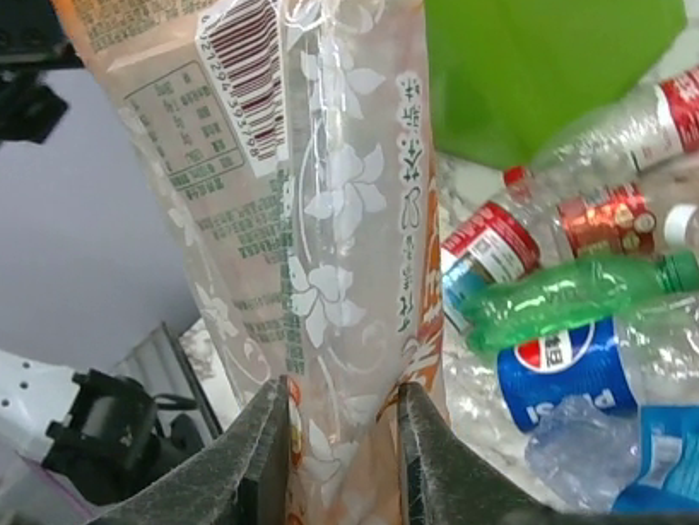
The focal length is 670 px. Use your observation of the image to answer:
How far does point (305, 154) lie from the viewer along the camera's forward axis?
134mm

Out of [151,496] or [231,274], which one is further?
[231,274]

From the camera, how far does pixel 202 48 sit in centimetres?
14.4

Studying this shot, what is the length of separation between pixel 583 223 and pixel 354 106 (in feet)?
1.233

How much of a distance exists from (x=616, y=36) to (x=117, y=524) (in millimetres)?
628

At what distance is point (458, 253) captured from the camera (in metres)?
0.519

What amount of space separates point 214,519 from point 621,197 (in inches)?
17.51

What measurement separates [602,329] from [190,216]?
314 mm

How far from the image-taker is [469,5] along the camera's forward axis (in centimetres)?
51.0

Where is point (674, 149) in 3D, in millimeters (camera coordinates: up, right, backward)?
(88, 253, -516)

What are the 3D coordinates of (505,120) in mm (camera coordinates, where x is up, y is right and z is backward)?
(121, 134, -579)

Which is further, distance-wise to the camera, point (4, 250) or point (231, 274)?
point (4, 250)

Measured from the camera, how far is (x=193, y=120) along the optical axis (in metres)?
0.148

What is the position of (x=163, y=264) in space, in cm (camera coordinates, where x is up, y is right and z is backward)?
(-0.3, -22.6, -82.8)

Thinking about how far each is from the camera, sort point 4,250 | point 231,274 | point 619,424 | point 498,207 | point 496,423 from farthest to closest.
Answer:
point 4,250 → point 498,207 → point 496,423 → point 619,424 → point 231,274

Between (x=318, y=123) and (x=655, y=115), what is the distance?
460mm

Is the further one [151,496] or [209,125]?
[209,125]

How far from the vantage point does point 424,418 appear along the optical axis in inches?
4.48

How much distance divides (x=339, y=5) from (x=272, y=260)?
5.4cm

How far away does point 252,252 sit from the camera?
15.1 centimetres

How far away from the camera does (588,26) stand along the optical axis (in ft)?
1.881

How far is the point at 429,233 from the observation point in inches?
5.54

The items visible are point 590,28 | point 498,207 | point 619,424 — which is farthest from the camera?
point 590,28
